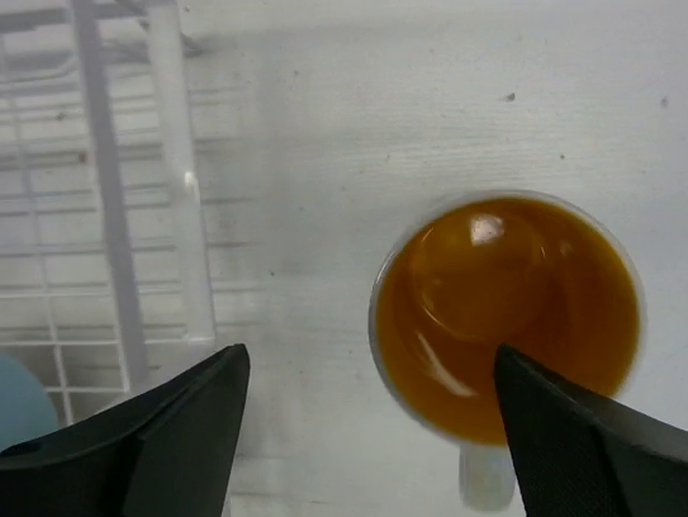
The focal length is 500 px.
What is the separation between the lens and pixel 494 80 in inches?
9.88

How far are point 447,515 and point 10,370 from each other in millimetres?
260

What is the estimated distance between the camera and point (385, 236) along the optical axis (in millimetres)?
272

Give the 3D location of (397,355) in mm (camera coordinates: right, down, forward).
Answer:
(19, 34, 171)

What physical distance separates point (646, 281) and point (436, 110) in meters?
0.14

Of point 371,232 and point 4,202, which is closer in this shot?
point 371,232

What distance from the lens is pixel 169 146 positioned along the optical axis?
0.737 ft

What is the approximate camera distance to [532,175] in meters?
0.25

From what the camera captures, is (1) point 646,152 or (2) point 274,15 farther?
(2) point 274,15

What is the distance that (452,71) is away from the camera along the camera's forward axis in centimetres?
25.4

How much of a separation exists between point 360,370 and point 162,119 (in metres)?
0.17

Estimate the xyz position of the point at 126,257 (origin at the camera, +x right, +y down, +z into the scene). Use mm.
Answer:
(-82, 0, 192)

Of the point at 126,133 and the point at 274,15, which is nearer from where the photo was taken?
the point at 274,15

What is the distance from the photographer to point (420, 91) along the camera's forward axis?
258 millimetres

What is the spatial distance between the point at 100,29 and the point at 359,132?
15.3cm

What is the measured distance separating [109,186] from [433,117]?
158 millimetres

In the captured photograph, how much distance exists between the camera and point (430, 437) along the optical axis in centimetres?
28.5

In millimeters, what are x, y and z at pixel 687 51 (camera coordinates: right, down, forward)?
(166, -100, 233)

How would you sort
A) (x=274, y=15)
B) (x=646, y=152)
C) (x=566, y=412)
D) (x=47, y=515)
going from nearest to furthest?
(x=47, y=515)
(x=566, y=412)
(x=646, y=152)
(x=274, y=15)

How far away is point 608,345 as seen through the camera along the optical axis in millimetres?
156

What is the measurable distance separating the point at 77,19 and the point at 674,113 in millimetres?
261

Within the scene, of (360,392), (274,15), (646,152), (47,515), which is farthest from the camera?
(360,392)

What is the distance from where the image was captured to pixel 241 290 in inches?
11.50
